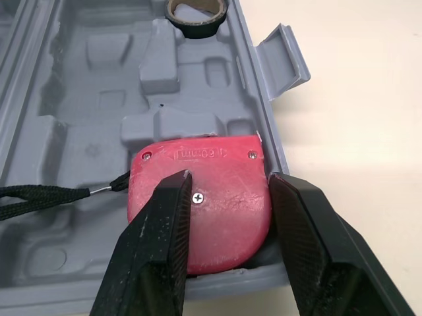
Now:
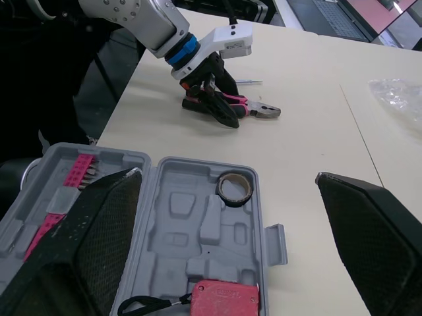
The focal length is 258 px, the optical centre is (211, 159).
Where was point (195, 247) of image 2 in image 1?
[139, 104]
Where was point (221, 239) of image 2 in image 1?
[182, 84]
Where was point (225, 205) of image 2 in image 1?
[184, 35]
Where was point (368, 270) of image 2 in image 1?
on the gripper
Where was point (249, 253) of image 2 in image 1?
[236, 94]
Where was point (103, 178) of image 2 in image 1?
on the gripper
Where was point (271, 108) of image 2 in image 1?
out of view
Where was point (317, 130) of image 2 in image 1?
out of view
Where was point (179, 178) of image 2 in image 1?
[103, 19]
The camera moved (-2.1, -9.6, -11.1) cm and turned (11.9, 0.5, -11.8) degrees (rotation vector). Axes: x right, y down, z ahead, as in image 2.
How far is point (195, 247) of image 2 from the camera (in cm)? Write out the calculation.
Same point in image 1: (139, 104)
Lens distortion: small
Without the rotation = (139, 104) rotated by (-11.9, -0.5, 11.8) degrees = (146, 145)
Disparity in y = 145 − 247 = -102 px
Pixels from centre = 145 − 159 = -14 px
Depth = (focal length × move down − pixels from centre × move ahead) / disparity = (258 × (-9.6) − (-14) × (-11.1)) / (-102) = (-2476.8 − 155.4) / (-102) = -2632.2 / (-102) = 25.8 cm
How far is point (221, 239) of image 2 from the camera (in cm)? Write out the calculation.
Same point in image 1: (182, 84)
Lens distortion: small
Without the rotation = (182, 84) rotated by (-11.9, -0.5, 11.8) degrees = (191, 135)
Disparity in y = 135 − 239 = -104 px
Pixels from centre = 135 − 159 = -24 px
Depth = (focal length × move down − pixels from centre × move ahead) / disparity = (258 × (-9.6) − (-24) × (-11.1)) / (-104) = (-2476.8 − 266.4) / (-104) = -2743.2 / (-104) = 26.4 cm
